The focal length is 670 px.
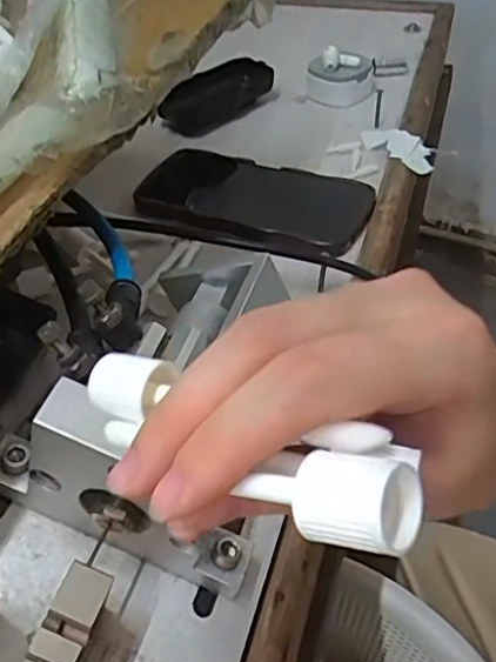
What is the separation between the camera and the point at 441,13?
0.750 m

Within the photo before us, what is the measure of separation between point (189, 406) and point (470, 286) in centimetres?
157.7

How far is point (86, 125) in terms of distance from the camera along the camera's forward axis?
0.272 m

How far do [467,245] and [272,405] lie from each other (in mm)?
1534

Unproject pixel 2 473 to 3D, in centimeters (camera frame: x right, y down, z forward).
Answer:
(-9.5, 5.5, 25.9)

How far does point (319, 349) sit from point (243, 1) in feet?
1.038

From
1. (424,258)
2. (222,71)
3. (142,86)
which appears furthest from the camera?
(424,258)

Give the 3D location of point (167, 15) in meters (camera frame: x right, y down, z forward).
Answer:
(-0.043, -0.169, 0.356)

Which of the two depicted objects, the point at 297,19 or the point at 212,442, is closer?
the point at 212,442

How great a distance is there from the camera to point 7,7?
0.360 meters

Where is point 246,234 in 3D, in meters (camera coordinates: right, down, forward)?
(-0.001, -0.067, 0.463)

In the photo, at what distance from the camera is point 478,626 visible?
437 millimetres

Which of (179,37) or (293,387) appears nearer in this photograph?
(293,387)

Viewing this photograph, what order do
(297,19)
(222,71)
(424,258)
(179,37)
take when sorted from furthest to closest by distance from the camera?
(424,258)
(297,19)
(222,71)
(179,37)

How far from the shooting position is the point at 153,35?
341 millimetres

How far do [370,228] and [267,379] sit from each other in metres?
0.338

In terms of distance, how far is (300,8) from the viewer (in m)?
0.842

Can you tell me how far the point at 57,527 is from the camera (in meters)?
0.264

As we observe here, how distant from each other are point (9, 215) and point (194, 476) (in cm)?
14.2

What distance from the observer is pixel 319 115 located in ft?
2.008

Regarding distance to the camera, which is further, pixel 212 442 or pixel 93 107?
pixel 93 107

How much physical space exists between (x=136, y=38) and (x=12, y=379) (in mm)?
183

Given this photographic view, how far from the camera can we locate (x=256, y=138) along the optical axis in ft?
1.981
